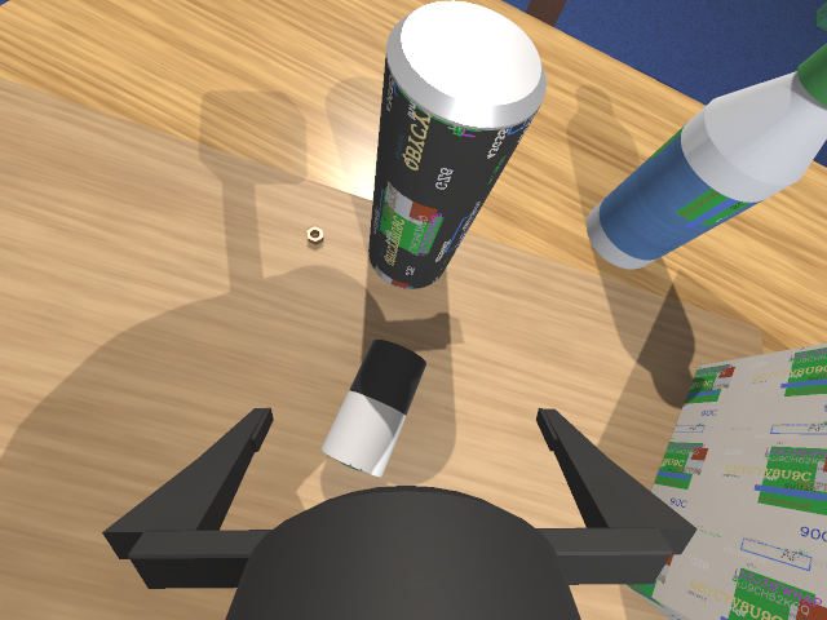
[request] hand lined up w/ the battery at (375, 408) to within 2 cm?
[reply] No.
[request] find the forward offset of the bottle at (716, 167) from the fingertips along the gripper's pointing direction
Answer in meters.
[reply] 0.092 m.
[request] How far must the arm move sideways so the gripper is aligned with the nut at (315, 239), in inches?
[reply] Left by 2.3 in.
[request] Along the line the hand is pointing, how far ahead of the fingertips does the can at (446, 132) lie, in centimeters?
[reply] 2.2 cm.
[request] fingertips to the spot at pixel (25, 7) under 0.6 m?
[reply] Yes.
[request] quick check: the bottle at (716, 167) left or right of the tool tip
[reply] Right.
